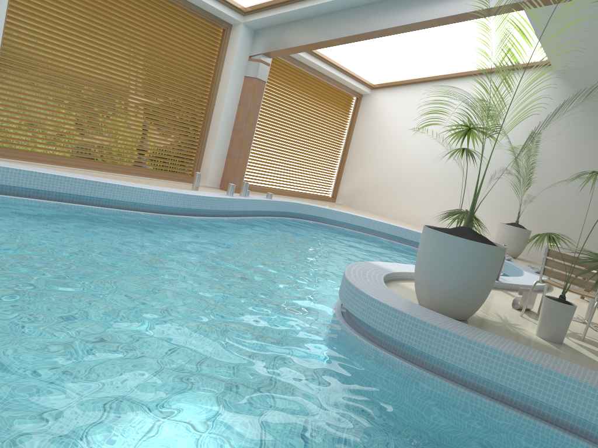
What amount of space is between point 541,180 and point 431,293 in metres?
8.75

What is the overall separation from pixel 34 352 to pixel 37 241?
2.15 m

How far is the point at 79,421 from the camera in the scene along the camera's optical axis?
78.8 inches

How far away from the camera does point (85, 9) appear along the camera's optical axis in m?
7.46

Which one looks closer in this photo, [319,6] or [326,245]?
[326,245]

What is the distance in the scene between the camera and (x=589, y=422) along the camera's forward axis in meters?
3.04

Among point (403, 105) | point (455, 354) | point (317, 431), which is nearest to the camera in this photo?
point (317, 431)

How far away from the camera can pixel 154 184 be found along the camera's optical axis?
8.19 m

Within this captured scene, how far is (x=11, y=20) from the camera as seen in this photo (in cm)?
674

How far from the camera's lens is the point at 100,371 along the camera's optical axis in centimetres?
242

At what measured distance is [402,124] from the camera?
43.6 ft

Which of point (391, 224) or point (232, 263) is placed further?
point (391, 224)

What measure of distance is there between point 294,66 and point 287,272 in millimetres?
7423

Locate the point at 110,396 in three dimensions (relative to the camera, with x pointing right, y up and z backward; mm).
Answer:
(-811, -743, -2230)

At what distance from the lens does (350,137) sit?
14.0 metres

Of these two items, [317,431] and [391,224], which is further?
[391,224]

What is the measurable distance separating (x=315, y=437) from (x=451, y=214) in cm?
292

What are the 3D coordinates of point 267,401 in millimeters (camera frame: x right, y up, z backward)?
(-153, -868, -2535)

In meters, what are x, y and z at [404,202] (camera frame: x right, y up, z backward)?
(2.69, 0.56, -13.20)

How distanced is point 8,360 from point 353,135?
12.5 m

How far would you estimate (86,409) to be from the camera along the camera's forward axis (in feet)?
6.85

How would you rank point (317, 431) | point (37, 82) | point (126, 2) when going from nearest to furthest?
point (317, 431) < point (37, 82) < point (126, 2)

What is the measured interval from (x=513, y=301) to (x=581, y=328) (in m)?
0.65
